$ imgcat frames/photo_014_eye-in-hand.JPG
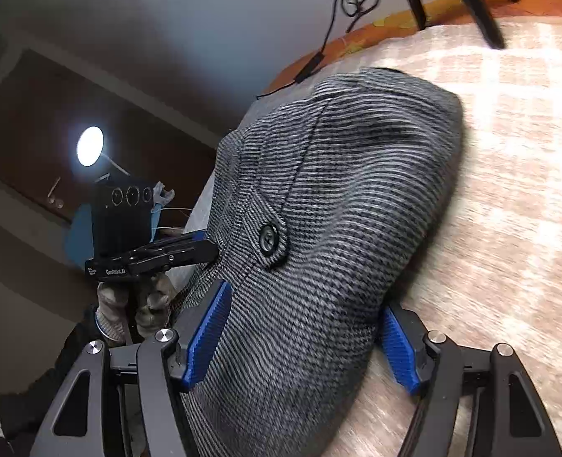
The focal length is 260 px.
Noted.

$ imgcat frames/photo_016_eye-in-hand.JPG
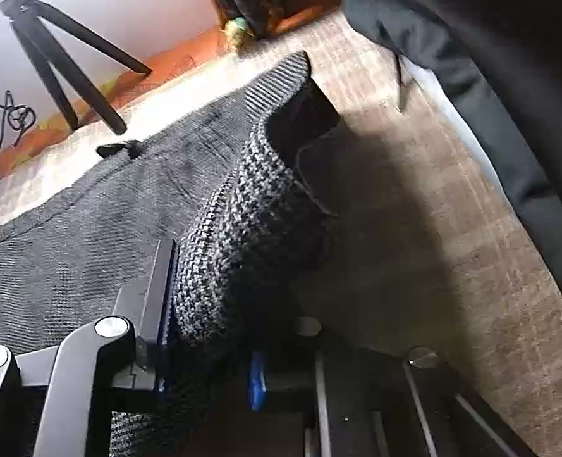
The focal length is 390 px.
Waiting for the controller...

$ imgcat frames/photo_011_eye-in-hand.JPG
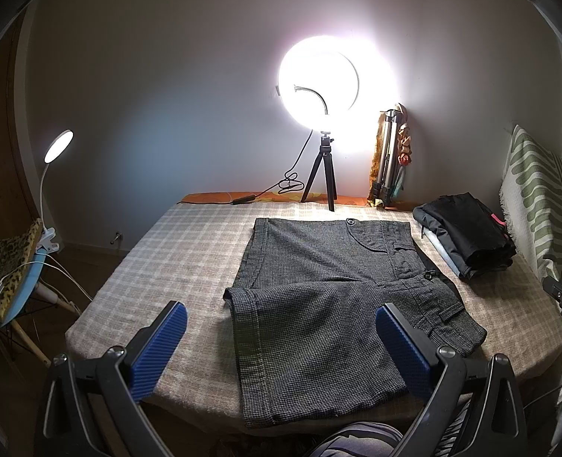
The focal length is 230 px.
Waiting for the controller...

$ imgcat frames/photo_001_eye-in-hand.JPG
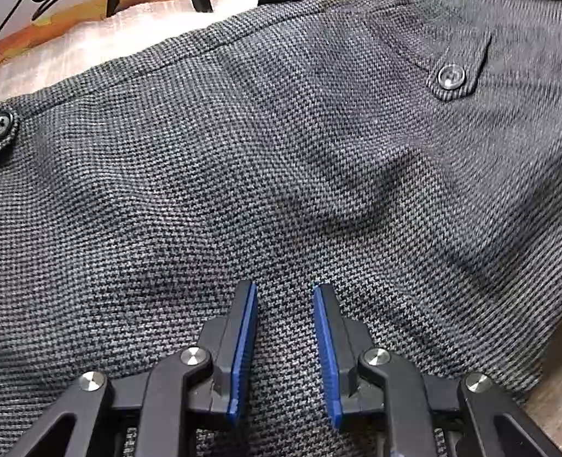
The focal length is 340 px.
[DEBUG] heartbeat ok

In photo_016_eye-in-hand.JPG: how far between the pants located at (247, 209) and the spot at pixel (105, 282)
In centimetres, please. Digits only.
16.6
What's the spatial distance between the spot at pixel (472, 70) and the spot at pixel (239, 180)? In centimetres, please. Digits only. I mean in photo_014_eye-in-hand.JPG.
17.8
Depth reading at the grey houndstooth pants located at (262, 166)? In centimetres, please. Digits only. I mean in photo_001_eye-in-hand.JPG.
13.3
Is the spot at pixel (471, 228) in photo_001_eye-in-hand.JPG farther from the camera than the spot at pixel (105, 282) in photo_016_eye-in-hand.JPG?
no
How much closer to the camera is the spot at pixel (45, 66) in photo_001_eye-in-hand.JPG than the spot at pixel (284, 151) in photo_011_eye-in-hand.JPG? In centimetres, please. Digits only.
46.1
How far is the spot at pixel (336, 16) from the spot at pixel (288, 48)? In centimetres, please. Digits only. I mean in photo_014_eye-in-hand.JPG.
14.7
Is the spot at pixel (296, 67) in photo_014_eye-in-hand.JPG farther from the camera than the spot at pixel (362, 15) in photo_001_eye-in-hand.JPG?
yes
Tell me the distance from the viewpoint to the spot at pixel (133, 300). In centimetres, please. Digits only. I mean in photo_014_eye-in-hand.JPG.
22.9
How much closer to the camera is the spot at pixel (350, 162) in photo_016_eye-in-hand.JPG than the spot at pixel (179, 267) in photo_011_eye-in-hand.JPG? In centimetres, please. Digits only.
20.9
